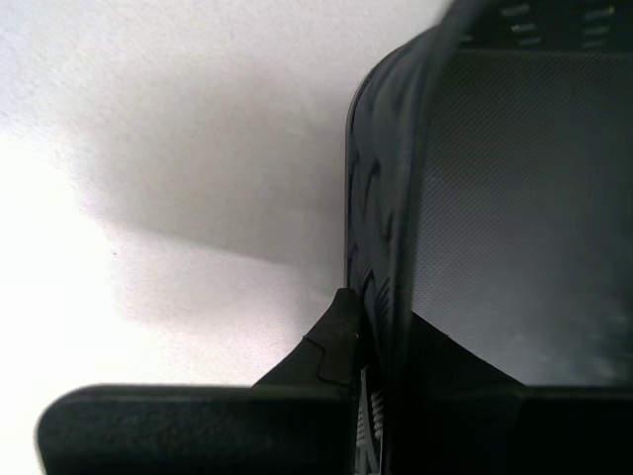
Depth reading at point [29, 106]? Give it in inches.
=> Roughly 3.5 inches
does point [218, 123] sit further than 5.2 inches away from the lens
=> No
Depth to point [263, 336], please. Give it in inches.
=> Roughly 4.9 inches
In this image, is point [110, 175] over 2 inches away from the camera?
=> Yes
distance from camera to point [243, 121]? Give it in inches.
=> Roughly 3.9 inches
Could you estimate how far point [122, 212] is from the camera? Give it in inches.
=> Roughly 3.9 inches
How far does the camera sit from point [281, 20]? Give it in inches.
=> Roughly 3.7 inches
